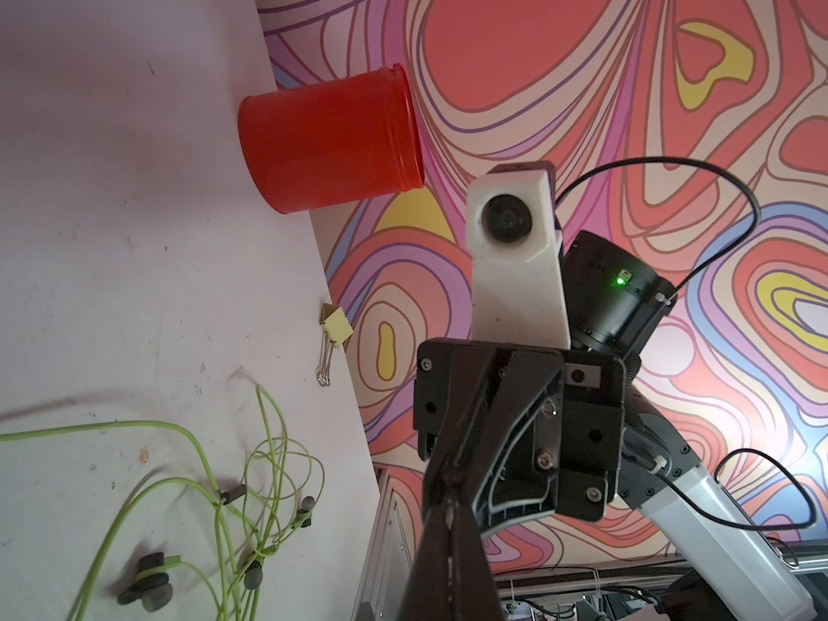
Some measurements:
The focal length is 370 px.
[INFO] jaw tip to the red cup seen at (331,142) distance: 32.9 cm
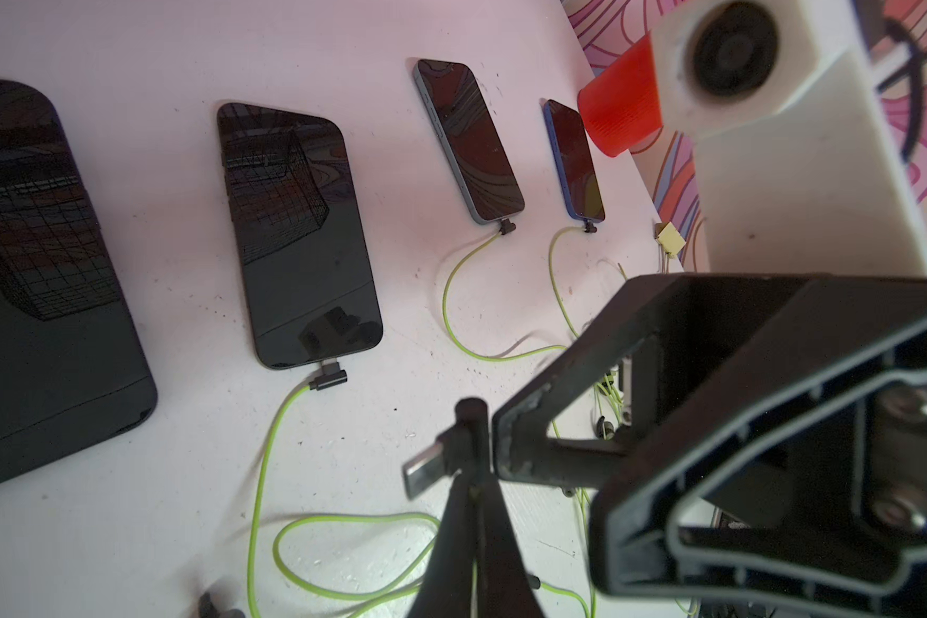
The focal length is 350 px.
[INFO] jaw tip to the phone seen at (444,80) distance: 33.1 cm
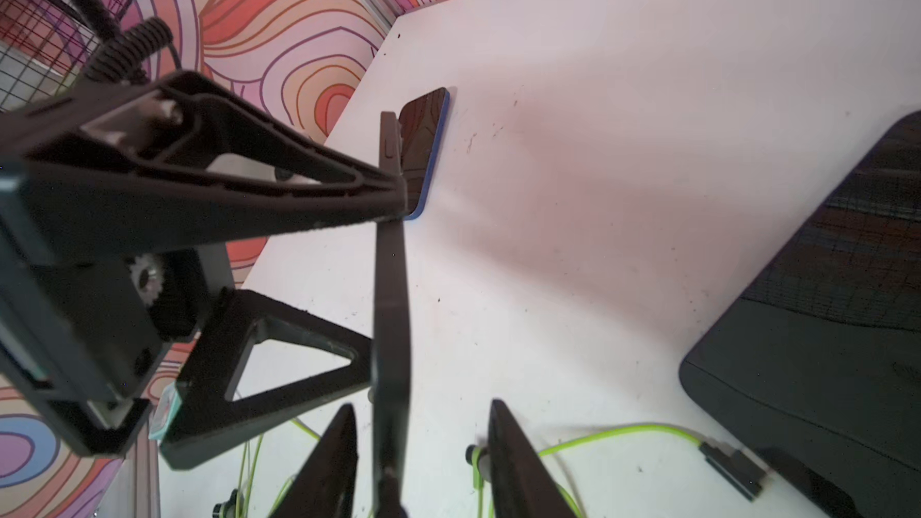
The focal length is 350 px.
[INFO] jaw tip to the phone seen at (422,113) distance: 34.0 cm
